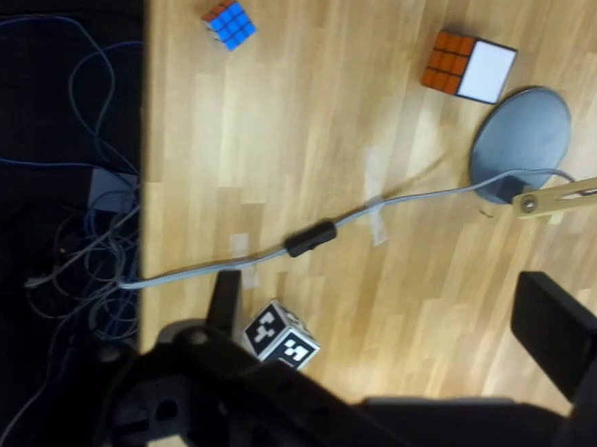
**Question:** Range to pixel (285, 303)?
1: 218mm
2: 593mm
3: 132mm
4: 360mm
**Answer:** 2

**Question:** Is pixel (162, 96) more remote from the camera than pixel (390, 167)?
1: No
2: Yes
**Answer:** 1

**Question:** Pixel (396, 32) or pixel (359, 418): which one is nearer the camera?
1: pixel (359, 418)
2: pixel (396, 32)
**Answer:** 1

**Question:** How far is pixel (333, 114) from where the picture was taken?
1: 510mm
2: 748mm
**Answer:** 1

**Question:** What's the range from the camera to pixel (179, 224)?
1: 500mm
2: 232mm
**Answer:** 1

